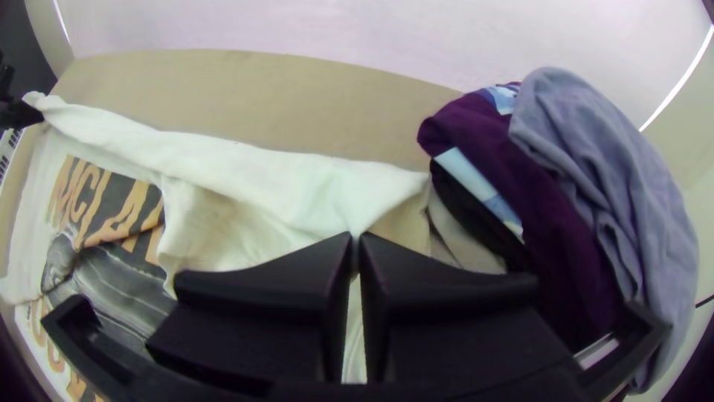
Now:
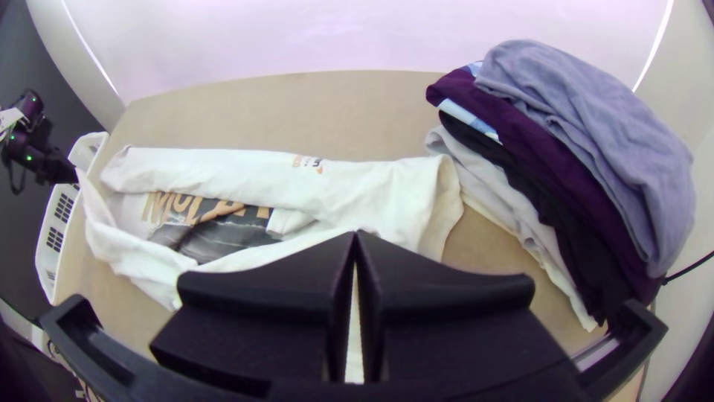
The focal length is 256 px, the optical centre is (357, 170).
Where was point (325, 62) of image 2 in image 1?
[283, 42]
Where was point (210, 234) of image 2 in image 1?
[98, 266]
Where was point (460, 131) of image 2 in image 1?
[460, 203]
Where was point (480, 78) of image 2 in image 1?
[519, 125]
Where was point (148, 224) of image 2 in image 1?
[50, 227]
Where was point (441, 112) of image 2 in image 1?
[435, 163]
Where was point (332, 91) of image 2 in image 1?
[275, 83]
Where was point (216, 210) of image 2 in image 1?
[104, 235]
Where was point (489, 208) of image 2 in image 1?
hidden
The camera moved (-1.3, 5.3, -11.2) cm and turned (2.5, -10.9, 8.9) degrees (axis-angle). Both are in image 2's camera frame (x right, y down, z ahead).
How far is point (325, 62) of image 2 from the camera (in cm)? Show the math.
Match in image 1: (283, 42)
Lens distortion: too large to triangulate
Depth by eye ≈ 55.3 cm
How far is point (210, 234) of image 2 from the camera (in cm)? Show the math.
Match in image 1: (98, 266)
Lens distortion: too large to triangulate
Depth by eye ≈ 28.7 cm
